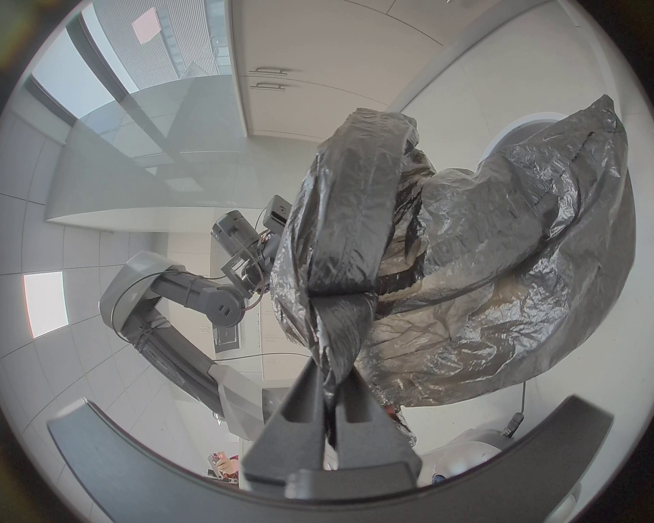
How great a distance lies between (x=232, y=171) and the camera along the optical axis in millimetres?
832

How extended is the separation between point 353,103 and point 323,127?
233 millimetres

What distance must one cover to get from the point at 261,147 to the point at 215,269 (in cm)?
209.1

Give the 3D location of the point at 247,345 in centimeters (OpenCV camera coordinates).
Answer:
(-120.3, 124.1, 236.2)

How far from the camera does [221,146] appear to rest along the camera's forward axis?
2.628ft

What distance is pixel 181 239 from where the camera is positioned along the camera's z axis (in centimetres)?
207.0

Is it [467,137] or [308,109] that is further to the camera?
[308,109]

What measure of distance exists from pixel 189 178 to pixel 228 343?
252.5 cm

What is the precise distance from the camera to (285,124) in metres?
0.783

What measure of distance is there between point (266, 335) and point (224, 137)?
2163 mm

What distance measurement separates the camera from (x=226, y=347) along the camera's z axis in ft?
7.836

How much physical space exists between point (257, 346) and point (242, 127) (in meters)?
2.526

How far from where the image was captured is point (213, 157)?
0.793m

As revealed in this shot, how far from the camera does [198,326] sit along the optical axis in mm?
2185

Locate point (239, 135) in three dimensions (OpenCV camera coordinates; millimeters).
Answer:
(-514, -748, 825)

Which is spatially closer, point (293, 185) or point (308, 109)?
point (308, 109)

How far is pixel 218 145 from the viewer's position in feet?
2.614

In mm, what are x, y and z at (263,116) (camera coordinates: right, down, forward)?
(-323, -746, 709)

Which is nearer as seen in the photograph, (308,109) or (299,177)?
(308,109)

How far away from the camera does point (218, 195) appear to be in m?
0.819

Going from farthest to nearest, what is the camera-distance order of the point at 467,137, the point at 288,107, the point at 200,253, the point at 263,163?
the point at 200,253
the point at 263,163
the point at 288,107
the point at 467,137

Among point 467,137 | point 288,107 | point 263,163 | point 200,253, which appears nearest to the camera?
point 467,137

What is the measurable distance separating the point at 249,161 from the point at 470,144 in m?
1.020
